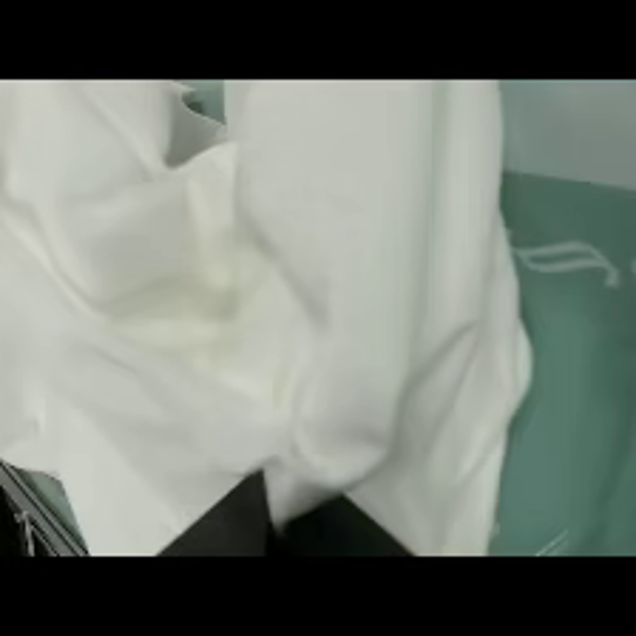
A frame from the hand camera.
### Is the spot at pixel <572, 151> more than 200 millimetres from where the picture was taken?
No.

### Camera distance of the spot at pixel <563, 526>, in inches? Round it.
7 inches.

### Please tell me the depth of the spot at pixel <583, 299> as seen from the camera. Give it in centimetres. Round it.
16 centimetres.

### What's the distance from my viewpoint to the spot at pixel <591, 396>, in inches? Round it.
7 inches.

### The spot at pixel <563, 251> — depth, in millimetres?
164 millimetres.

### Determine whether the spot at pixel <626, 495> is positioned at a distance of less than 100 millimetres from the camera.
No.

